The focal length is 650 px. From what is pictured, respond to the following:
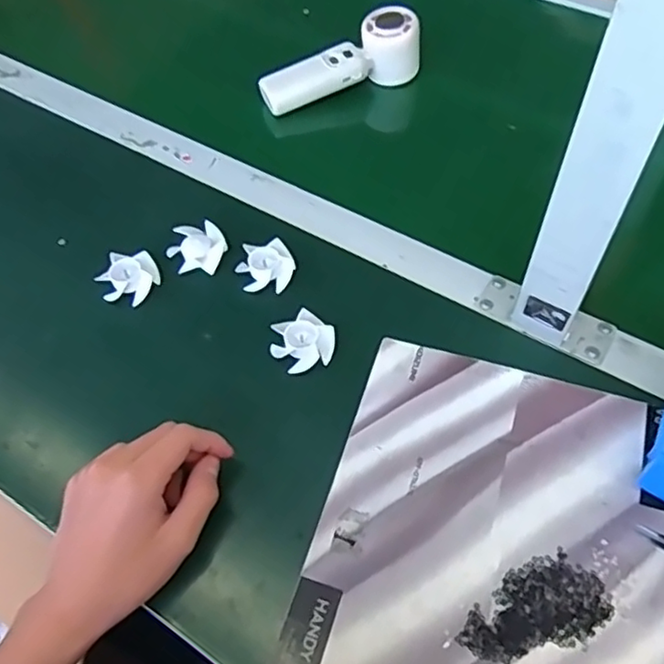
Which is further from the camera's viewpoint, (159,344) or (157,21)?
(157,21)

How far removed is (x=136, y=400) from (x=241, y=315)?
0.100m

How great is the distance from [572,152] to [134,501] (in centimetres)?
31.1

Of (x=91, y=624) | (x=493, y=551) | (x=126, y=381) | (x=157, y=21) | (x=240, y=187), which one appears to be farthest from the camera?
(x=157, y=21)

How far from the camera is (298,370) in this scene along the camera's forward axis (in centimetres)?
46.9

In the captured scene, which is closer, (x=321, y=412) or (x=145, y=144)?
(x=321, y=412)

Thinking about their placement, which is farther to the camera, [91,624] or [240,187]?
[240,187]

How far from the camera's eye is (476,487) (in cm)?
41.8

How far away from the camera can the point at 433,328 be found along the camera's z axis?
0.494m

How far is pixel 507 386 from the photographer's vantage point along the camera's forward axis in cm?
45.6

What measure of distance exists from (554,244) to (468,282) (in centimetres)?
11.0

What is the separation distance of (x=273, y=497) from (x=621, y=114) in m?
0.302

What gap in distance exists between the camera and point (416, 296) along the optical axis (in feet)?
1.655

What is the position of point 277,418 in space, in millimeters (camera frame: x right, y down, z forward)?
(-38, 61, 456)

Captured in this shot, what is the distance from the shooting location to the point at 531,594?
0.378 meters

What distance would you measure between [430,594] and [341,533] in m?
0.064

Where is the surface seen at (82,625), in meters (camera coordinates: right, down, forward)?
(-0.137, 0.162, 0.356)

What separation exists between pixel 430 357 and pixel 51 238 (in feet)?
1.109

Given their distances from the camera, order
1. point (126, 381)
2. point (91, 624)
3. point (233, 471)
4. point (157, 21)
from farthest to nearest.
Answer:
point (157, 21) → point (126, 381) → point (233, 471) → point (91, 624)

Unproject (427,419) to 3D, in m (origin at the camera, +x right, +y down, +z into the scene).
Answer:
(0.066, 0.060, 0.445)

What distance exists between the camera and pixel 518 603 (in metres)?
0.376

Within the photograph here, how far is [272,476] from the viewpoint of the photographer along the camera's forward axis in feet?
1.421

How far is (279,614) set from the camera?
380mm
